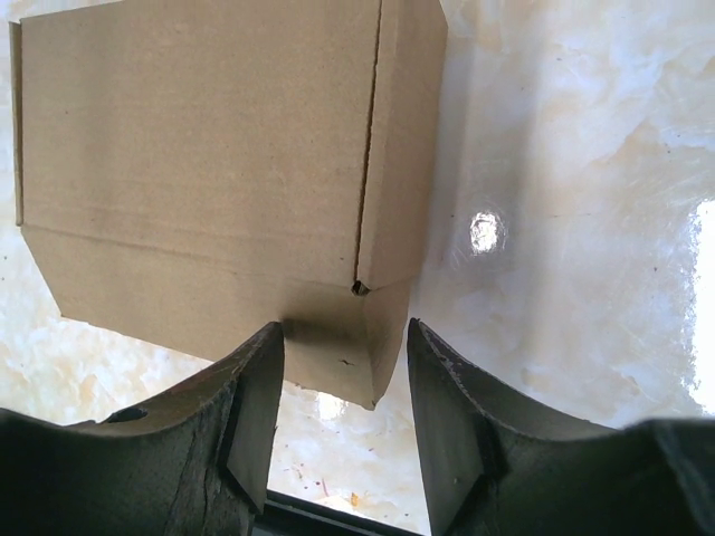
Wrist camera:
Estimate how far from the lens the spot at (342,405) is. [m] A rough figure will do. 0.19 m.
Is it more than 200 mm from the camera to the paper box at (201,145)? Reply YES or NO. NO.
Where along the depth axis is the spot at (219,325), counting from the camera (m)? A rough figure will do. 0.16 m.
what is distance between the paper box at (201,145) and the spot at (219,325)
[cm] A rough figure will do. 6 cm.
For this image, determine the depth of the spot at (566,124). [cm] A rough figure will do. 15 cm.
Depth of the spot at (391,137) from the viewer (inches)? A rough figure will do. 5 in.
